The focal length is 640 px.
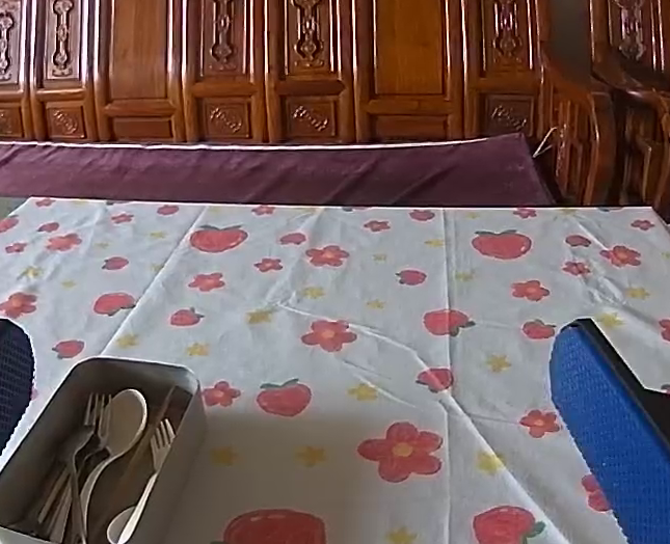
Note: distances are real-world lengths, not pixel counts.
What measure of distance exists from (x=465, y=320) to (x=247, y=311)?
9.49 inches

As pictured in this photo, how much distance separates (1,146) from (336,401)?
1473 millimetres

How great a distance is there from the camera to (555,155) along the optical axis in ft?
4.264

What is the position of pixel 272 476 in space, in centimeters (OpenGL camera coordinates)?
(-4.8, -16.9, -50.7)

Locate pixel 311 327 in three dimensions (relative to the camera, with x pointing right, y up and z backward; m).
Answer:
(-0.025, -0.060, -0.690)

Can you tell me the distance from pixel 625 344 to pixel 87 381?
1.741 ft

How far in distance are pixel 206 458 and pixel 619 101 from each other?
908 millimetres

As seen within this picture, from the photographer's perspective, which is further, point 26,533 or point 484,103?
point 484,103

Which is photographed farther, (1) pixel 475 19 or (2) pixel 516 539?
(1) pixel 475 19

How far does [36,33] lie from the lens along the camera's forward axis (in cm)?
159.7

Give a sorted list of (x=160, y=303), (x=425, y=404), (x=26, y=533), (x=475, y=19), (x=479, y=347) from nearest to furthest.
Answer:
(x=26, y=533)
(x=425, y=404)
(x=479, y=347)
(x=160, y=303)
(x=475, y=19)

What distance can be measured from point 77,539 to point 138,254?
47.6cm

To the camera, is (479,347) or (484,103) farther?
(484,103)

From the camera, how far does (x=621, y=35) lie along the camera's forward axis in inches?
53.92

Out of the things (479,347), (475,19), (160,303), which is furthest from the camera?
(475,19)

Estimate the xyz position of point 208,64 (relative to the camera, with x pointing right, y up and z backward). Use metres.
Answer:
(-0.322, 0.522, -1.543)

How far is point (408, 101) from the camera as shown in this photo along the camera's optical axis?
1.494 metres

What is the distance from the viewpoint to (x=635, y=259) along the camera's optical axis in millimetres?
768

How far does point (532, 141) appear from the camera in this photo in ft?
4.753

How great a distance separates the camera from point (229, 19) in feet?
4.934

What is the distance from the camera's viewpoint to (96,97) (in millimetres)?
1613

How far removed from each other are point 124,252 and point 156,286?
0.114m

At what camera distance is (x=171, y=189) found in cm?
131.3
